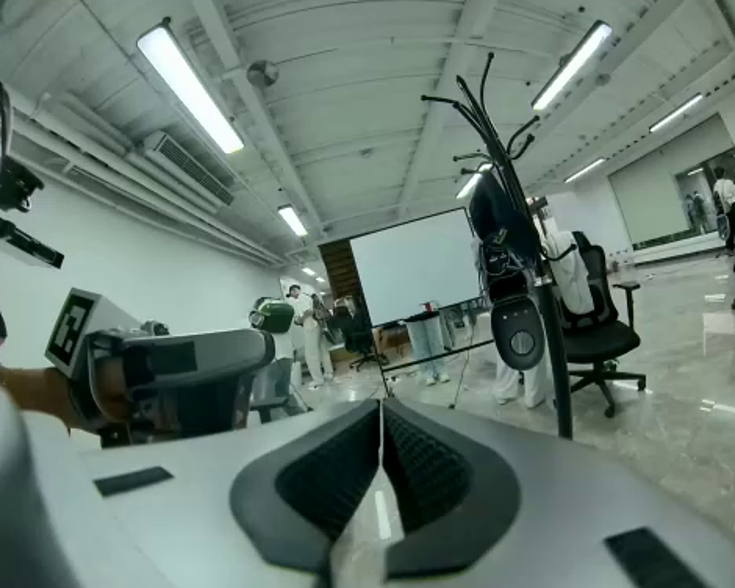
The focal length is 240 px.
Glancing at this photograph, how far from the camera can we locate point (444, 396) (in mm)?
2169

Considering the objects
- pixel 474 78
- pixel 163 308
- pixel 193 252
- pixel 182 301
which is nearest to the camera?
pixel 474 78

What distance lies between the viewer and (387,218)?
195.24 inches

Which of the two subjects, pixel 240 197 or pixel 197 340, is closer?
pixel 197 340

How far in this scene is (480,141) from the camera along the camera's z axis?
2940 millimetres

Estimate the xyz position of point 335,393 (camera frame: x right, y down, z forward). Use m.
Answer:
(-0.453, 1.389, 3.169)

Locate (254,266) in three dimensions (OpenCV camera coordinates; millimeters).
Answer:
(-2378, -560, 4687)

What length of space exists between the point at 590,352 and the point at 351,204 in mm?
4139

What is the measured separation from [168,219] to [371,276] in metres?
2.538

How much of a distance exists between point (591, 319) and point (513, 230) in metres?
1.558

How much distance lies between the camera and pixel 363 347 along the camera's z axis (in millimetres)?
4178

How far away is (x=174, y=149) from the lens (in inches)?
60.02

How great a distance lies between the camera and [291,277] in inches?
212.05

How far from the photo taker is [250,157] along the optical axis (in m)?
2.267

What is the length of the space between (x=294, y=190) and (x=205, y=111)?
204.9 centimetres

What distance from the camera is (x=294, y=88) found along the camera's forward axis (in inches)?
62.32

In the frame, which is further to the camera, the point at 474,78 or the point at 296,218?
the point at 296,218

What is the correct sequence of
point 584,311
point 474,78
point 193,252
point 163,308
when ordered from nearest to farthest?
point 584,311 < point 474,78 < point 163,308 < point 193,252

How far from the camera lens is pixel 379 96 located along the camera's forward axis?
1890 millimetres

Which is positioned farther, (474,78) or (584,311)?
(474,78)

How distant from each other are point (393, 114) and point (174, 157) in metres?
2.224

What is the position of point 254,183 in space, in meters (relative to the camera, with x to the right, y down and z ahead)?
(-1.500, -1.431, 2.768)

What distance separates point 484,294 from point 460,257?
0.763 meters
